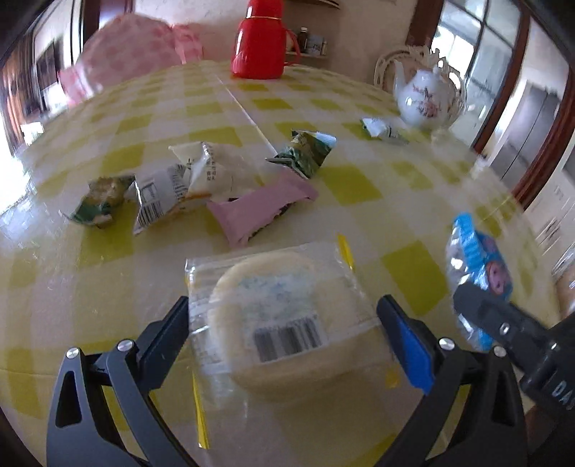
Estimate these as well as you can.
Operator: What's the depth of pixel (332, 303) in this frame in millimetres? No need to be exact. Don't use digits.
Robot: ninety-four millimetres
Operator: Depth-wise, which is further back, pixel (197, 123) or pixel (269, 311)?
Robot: pixel (197, 123)
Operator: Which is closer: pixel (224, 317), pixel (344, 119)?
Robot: pixel (224, 317)
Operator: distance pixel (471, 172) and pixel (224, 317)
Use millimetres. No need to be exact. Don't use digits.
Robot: five hundred twenty-one millimetres
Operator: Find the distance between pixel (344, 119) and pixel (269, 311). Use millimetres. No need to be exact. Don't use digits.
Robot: three hundred fifty-seven millimetres
